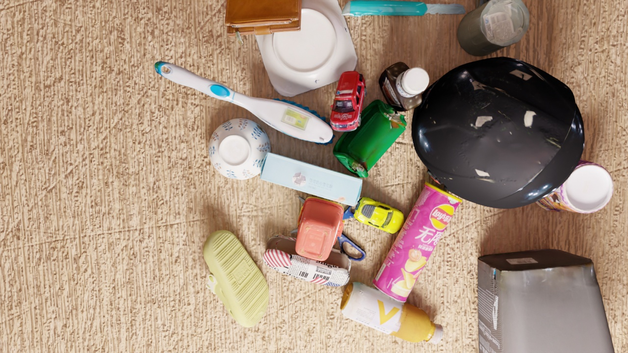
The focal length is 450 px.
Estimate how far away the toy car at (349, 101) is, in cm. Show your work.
Edge pixels: (353, 70), (343, 132)
Real span ≈ 10.6 cm
Span in pixels = √((353 - 343)² + (132 - 70)²) = 63 px
Depth = focal length · real span / span in pixels = 450 · 10.6 / 63 = 75.7 cm
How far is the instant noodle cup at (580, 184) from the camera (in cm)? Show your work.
Edge pixels: (549, 210), (598, 164)
Real span ≈ 11.7 cm
Span in pixels = √((598 - 549)² + (210 - 164)²) = 67 px
Depth = focal length · real span / span in pixels = 450 · 11.7 / 67 = 78.6 cm
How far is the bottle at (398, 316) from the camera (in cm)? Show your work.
Edge pixels: (342, 296), (442, 337)
Real span ≈ 19.9 cm
Span in pixels = √((442 - 342)² + (337 - 296)²) = 108 px
Depth = focal length · real span / span in pixels = 450 · 19.9 / 108 = 82.9 cm
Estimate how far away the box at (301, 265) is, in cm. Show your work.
Edge pixels: (264, 251), (349, 278)
Real span ≈ 16.1 cm
Span in pixels = √((349 - 264)² + (278 - 251)²) = 89 px
Depth = focal length · real span / span in pixels = 450 · 16.1 / 89 = 81.4 cm
